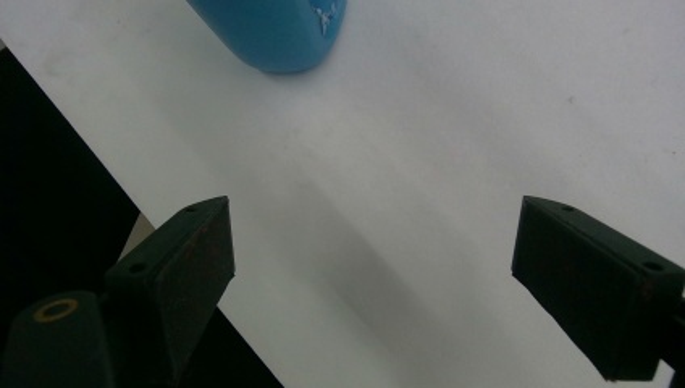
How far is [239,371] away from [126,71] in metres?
0.15

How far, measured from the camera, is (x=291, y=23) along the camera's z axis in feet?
0.37

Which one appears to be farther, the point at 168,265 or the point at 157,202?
the point at 157,202

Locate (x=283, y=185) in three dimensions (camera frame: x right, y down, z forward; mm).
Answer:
(-25, -4, 151)

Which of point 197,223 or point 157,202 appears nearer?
point 197,223

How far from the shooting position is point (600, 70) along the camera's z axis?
0.456 ft

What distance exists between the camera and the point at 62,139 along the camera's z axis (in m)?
0.20

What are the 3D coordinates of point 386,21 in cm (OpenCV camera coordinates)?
(1.9, -7.4, 15.2)

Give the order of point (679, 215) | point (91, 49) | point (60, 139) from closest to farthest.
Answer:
1. point (679, 215)
2. point (91, 49)
3. point (60, 139)

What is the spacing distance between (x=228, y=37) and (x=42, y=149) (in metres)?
0.16

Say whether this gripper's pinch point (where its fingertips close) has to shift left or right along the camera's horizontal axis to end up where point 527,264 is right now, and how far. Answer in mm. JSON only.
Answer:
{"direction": "right", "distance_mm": 41}

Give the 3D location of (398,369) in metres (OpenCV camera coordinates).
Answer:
(0.022, 0.070, 0.138)

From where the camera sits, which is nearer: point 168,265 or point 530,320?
point 168,265

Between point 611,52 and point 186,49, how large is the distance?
18.1 centimetres

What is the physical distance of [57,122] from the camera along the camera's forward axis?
0.20 m

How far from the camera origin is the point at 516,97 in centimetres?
14.2

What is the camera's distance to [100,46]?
0.548ft

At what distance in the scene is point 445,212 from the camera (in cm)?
14.2

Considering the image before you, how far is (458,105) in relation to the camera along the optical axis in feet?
0.47

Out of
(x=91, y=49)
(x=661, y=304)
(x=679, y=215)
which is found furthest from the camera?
(x=91, y=49)

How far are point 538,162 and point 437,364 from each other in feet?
0.29

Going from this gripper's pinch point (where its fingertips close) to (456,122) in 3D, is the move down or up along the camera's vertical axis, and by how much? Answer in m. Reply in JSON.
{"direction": "up", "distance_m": 0.036}

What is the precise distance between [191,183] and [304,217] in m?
0.05

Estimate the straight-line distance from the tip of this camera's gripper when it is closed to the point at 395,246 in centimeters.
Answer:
3.6

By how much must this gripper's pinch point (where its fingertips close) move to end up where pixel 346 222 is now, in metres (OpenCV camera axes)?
(-0.007, 0.005, 0.034)

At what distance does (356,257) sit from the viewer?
5.69 inches
